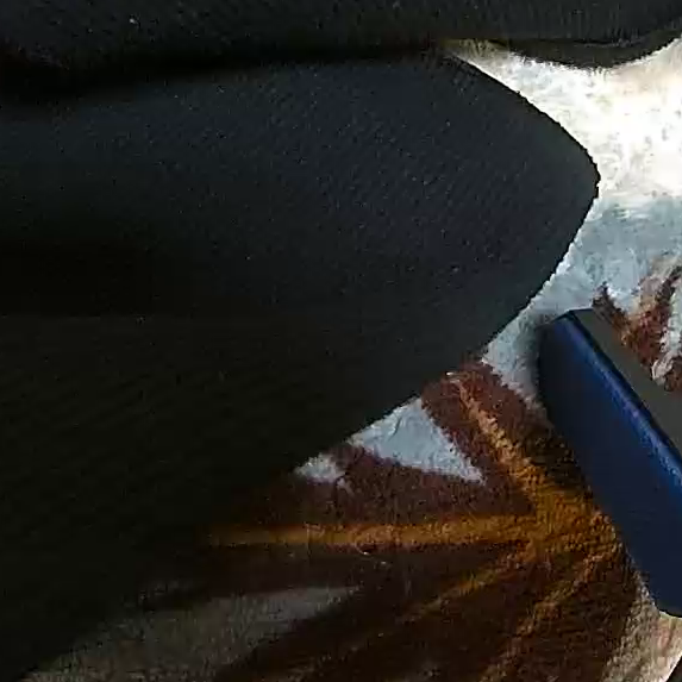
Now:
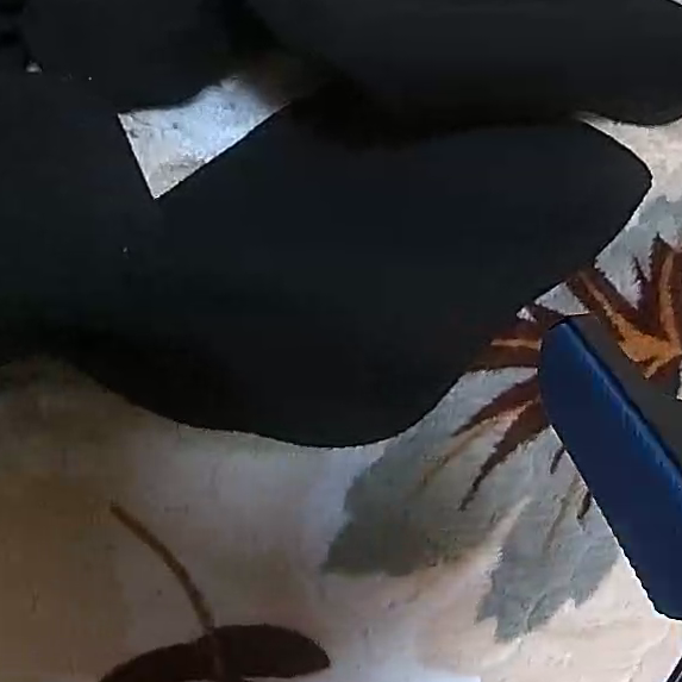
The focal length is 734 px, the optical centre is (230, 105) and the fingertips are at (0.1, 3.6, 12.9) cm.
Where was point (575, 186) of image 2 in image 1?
[444, 191]
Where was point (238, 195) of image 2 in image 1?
out of view
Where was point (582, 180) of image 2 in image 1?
[458, 178]
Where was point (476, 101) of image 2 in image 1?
[220, 19]
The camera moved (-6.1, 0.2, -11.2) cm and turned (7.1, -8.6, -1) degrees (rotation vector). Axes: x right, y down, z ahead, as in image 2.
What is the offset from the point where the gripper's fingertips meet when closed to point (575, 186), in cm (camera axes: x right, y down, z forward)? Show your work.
Same point in image 1: (444, 191)
Lens distortion: significant, but it mostly cancels in the depth
Corrected for the turn = (444, 191) rotated by (-7.1, 8.6, 1) degrees = (574, 298)
Disparity in y = 298 − 186 = 112 px
Pixels from centre = 298 − 105 = 193 px
Depth = (focal length × move down − pixels from centre × move ahead) ÷ disparity = (734 × 0.2 − 193 × (-11.2)) ÷ 112 = (146.8 − (-2161.6)) ÷ 112 = 2308.4 ÷ 112 = 20.6 cm
Right of the camera ≈ 10.6 cm
Down from the camera ≈ 2.5 cm
From the fingertips = (right, down, depth) − fingertips = (10.6, 2.5, 20.6) − (0.1, 3.6, 12.9) = (10.5, -1.1, 7.7) cm
Between the fingers? no
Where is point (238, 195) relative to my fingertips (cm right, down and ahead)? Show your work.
Same point in image 1: out of view, so can't triangulate
Estimated depth ≈ 22.4 cm
Right of the camera = (x − centre x) × depth ÷ focal length = (238 − 230) × 22.4 ÷ 734 = 0.2 cm
Down from the camera = (y − centre y) × depth ÷ focal length = (195 − 105) × 22.4 ÷ 734 = 2.7 cm
From the fingertips = (right, down, depth) − fingertips = (0.2, 2.7, 22.4) − (0.1, 3.6, 12.9) = (0.1, -0.9, 9.5) cm
Between the fingers? no
